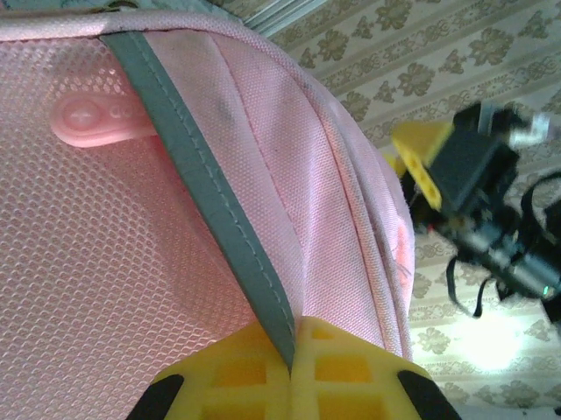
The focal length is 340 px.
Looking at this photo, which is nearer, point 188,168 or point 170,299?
point 188,168

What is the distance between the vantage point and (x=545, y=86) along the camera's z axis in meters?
0.60

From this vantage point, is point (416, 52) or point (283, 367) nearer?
point (283, 367)

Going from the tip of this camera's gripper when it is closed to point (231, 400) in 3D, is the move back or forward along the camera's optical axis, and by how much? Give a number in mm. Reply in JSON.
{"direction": "back", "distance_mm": 35}

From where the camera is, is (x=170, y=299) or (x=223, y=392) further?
(x=170, y=299)

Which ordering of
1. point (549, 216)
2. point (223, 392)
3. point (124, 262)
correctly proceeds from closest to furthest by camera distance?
point (223, 392), point (124, 262), point (549, 216)

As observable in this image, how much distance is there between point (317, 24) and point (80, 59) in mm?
761

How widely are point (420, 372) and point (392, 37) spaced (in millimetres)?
758

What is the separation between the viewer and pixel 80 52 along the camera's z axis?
0.09 metres

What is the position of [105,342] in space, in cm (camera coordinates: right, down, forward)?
(-5.4, 4.0, 10.4)

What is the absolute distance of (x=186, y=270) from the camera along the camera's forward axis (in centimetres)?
10.8

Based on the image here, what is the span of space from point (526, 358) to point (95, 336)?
87.5cm

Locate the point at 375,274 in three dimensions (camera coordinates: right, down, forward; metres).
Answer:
(0.034, 0.024, 0.127)

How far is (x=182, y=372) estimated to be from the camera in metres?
0.07

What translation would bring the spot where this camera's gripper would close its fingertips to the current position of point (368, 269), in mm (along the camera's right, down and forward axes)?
(30, -12, 34)

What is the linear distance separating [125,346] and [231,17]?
0.76 metres

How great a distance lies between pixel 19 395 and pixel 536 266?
0.34 m

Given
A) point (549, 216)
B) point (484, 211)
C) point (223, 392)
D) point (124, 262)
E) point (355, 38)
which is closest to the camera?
point (223, 392)

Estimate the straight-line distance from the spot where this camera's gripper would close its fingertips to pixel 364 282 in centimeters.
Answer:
4.4

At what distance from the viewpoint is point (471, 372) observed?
763mm

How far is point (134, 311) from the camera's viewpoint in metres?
0.11

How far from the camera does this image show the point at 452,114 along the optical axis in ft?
2.21

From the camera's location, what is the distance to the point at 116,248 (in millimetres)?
106

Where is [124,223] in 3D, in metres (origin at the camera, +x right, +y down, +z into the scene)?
(-0.050, 0.004, 0.106)

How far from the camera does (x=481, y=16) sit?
0.62 m

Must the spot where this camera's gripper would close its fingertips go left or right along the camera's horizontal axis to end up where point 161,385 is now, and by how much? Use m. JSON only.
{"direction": "left", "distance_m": 0.024}

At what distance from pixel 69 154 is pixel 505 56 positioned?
74.9 centimetres
